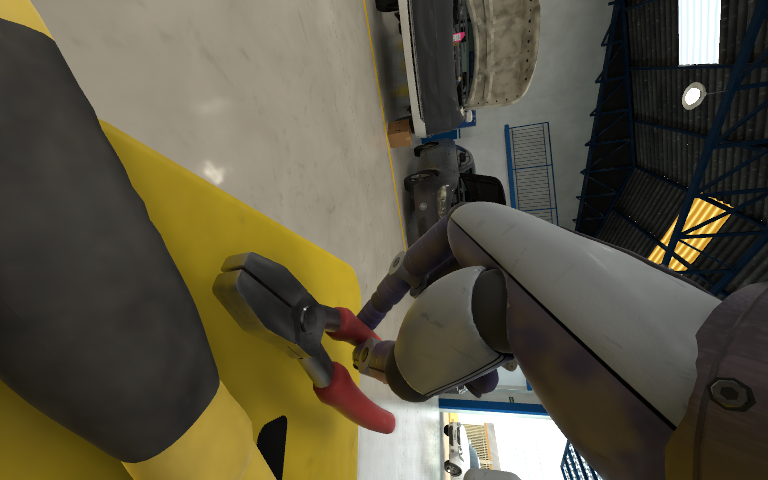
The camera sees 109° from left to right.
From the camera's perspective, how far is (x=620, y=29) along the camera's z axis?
7434 mm

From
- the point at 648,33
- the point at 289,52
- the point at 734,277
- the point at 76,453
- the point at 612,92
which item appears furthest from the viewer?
the point at 612,92

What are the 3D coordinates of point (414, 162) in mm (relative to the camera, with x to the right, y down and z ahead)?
(772, -1962, 6999)

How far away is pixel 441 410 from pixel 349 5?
1004.3cm

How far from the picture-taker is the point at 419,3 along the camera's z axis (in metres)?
2.90

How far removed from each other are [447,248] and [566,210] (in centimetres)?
1203.8

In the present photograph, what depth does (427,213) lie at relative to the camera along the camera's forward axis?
172.75 inches

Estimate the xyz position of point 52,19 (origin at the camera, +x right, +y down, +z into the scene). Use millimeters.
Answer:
(-665, -442, 554)

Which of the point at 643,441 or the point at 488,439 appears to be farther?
the point at 488,439

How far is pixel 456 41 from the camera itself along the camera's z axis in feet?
10.56

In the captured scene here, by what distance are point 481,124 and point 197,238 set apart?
33.988 ft

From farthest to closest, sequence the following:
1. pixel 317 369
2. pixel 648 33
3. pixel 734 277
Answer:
pixel 648 33 > pixel 734 277 > pixel 317 369

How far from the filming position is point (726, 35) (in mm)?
5097

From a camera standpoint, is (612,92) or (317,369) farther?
(612,92)

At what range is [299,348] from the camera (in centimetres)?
10.7

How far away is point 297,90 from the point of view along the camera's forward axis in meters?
1.49

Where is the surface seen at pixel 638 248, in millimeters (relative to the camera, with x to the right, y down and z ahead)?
(7808, 261, 8481)

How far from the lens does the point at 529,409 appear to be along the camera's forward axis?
8124 millimetres

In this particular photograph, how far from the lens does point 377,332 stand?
104.22 inches

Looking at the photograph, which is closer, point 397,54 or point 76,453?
point 76,453

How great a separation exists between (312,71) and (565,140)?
9909mm

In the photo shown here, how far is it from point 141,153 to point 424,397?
127 mm

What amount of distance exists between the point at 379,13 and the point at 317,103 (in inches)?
127.18
